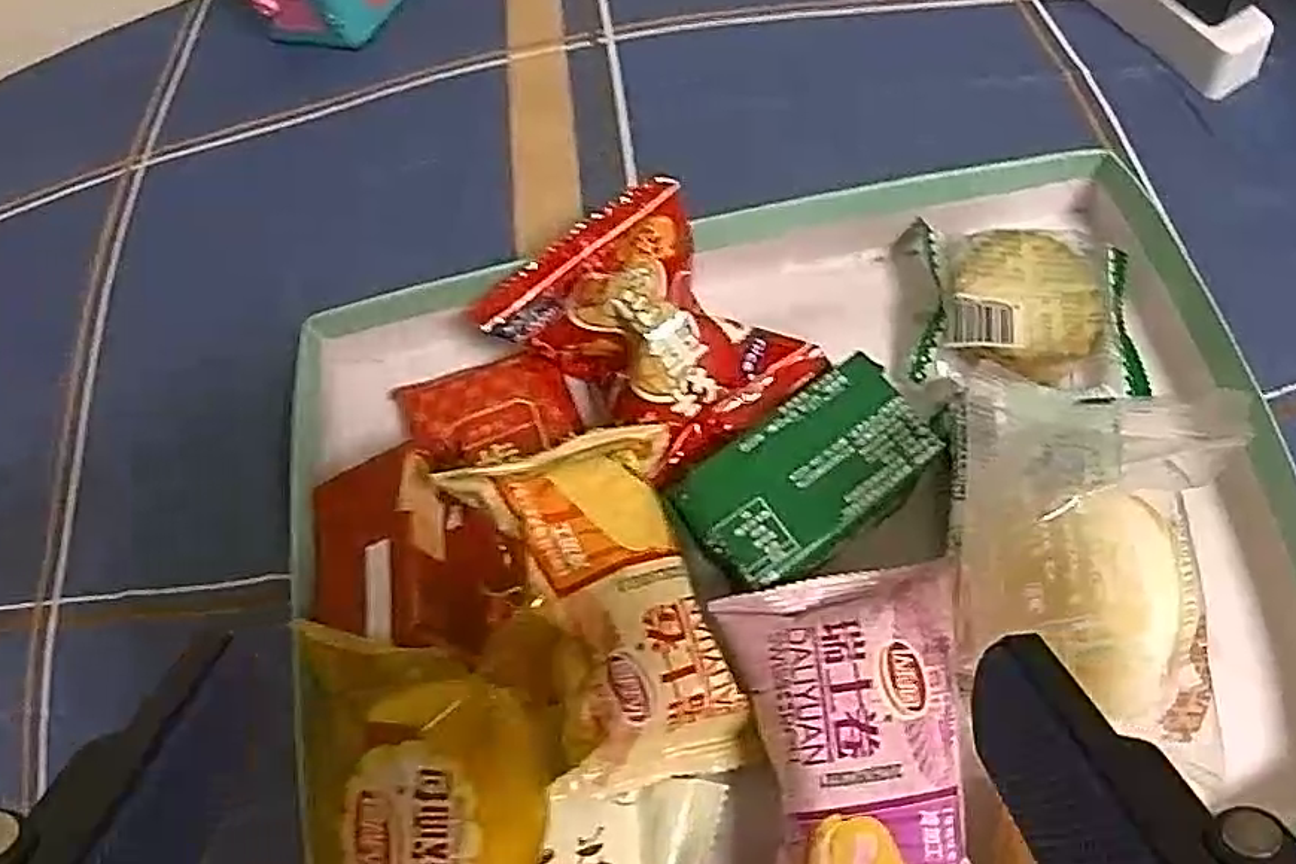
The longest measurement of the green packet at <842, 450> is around 0.070 meters.
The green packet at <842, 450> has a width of 0.040 meters.
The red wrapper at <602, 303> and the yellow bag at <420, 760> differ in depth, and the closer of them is the yellow bag.
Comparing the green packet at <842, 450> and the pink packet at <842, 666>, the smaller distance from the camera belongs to the pink packet.
